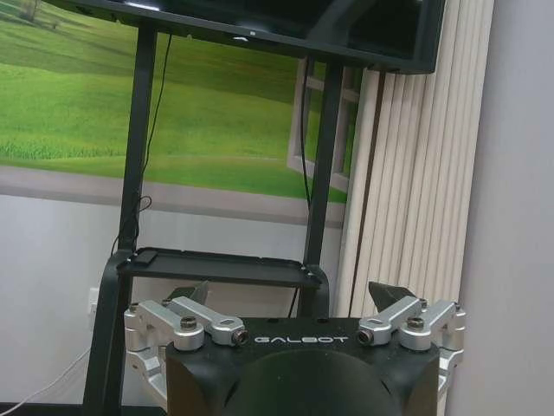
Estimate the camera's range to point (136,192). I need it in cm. 88.4cm.
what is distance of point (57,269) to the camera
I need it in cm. 100.7cm.
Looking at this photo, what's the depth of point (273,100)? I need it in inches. 41.3in.
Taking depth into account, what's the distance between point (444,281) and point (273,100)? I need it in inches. 29.7in.
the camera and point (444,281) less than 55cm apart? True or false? False.
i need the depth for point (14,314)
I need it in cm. 100.2cm.
